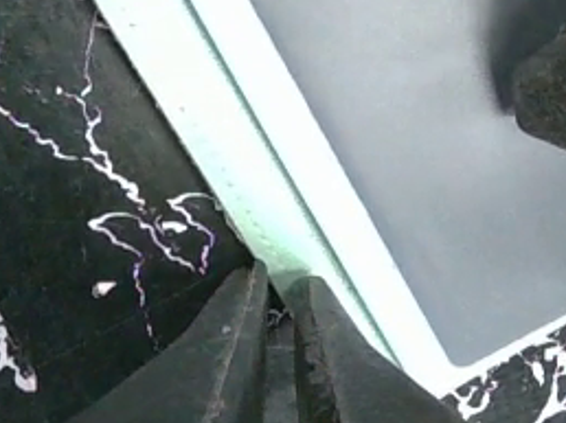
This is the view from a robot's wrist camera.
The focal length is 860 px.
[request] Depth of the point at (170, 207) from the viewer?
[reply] 0.141m.
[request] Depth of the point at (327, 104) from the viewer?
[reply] 0.133m.
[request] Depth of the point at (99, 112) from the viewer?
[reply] 0.131m.
